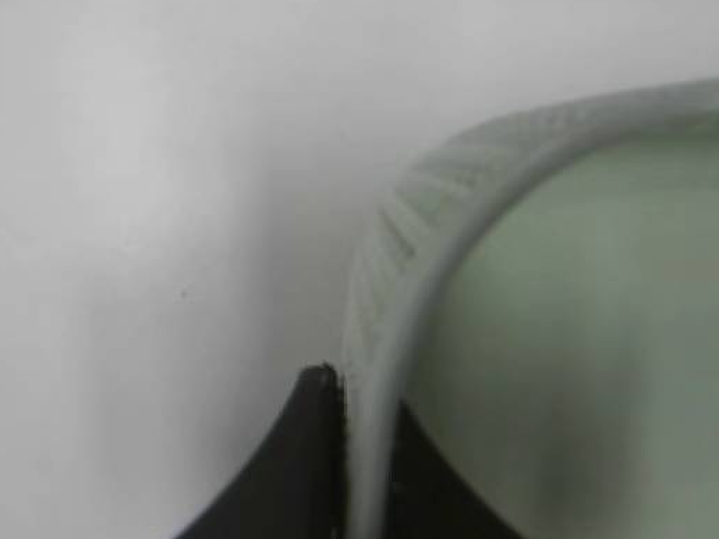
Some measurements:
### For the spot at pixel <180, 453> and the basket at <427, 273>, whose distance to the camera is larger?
The spot at pixel <180, 453>

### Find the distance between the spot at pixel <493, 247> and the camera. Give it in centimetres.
19.0 cm

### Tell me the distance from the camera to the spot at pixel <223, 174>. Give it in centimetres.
20.0 cm

